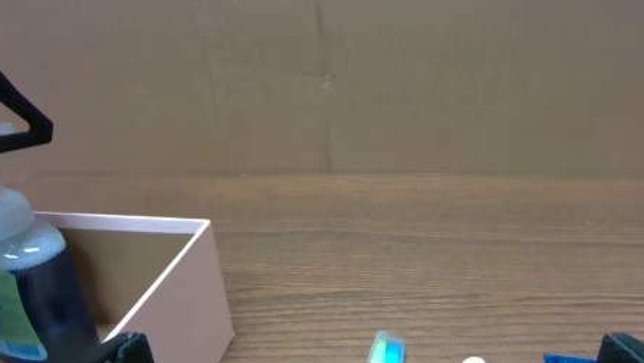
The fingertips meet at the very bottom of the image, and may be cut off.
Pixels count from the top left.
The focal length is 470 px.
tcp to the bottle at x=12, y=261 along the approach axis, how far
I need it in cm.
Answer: 17.5cm
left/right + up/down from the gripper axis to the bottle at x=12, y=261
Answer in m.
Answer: left by 0.226m; down by 0.092m
